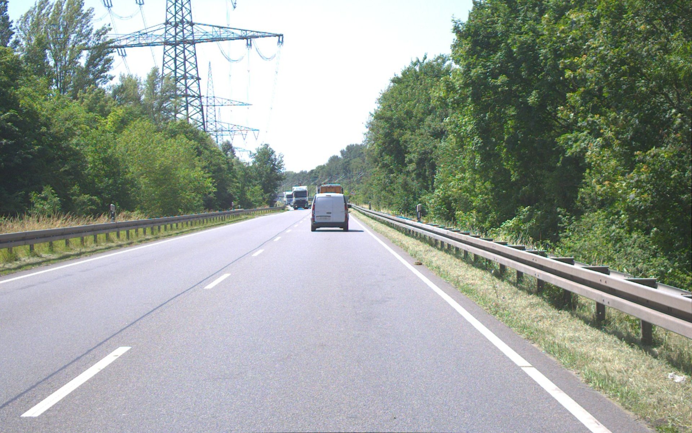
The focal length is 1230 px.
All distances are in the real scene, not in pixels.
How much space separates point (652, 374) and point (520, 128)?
120 feet

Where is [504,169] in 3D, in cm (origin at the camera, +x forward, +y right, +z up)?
(4913, 638, 168)

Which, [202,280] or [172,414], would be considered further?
[202,280]

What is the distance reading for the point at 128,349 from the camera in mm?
12138

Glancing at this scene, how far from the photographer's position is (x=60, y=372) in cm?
1061

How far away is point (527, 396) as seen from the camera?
936cm

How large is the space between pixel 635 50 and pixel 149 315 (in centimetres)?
1325

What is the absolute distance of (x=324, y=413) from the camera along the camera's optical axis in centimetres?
859

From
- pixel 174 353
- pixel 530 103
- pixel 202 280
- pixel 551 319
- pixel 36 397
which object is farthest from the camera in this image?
pixel 530 103

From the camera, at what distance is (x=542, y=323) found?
14.4m

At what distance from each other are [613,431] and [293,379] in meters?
3.13

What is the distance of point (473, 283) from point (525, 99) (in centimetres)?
2129

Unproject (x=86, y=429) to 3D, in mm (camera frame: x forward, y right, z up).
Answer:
(8053, -1677, -1409)

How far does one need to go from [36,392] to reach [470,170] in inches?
1952

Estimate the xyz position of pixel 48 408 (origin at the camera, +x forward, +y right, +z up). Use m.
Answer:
(8.77, -2.10, -1.38)

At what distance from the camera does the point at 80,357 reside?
38.3 ft

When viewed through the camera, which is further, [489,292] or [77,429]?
[489,292]

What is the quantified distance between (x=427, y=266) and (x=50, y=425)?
61.8ft

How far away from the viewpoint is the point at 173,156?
76.0 meters

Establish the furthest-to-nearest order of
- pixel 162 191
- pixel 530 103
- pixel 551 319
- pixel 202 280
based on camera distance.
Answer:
pixel 162 191, pixel 530 103, pixel 202 280, pixel 551 319

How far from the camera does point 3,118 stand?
2042 inches

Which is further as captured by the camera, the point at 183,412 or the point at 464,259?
the point at 464,259

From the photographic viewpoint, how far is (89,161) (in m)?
57.2
